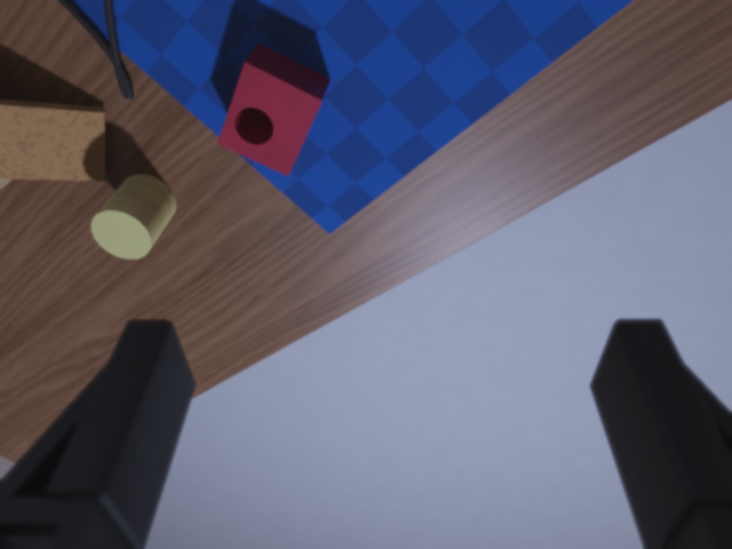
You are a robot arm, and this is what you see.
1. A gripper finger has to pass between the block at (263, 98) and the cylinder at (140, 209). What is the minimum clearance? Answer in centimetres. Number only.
9.1
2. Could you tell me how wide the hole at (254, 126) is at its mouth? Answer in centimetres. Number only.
2.8
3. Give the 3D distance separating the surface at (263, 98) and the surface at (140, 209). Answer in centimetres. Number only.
14.3
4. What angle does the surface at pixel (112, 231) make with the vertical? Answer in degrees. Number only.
90
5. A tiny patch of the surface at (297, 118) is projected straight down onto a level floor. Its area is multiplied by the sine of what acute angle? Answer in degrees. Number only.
90
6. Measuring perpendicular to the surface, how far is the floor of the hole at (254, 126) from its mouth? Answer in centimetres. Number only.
3.0
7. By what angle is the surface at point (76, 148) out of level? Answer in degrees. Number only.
28
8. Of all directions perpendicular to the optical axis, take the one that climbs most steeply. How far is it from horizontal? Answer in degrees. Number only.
40
